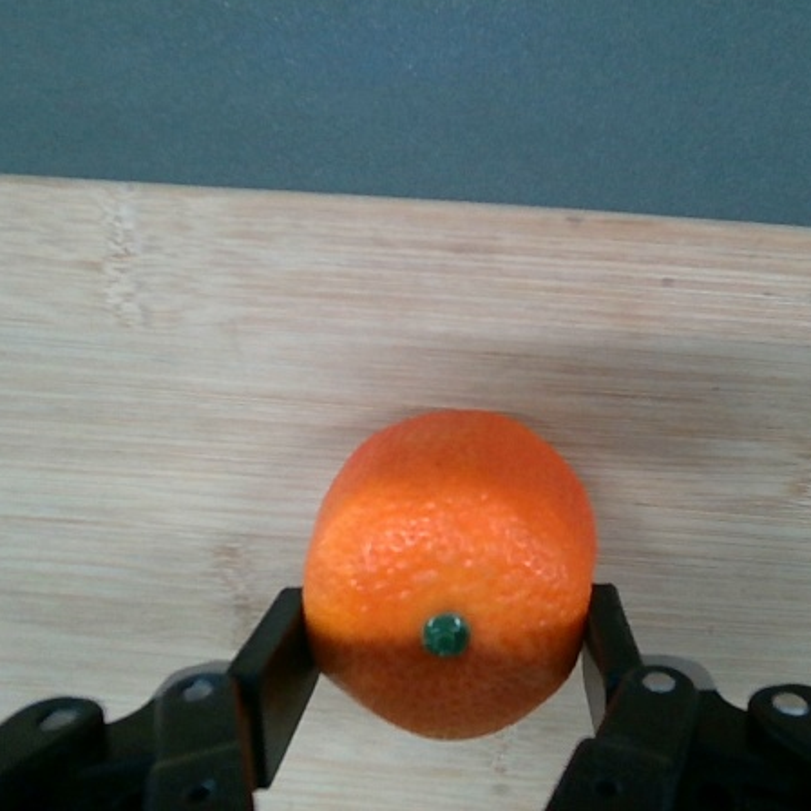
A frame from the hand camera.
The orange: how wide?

Around 5.8 centimetres

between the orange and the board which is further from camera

The board

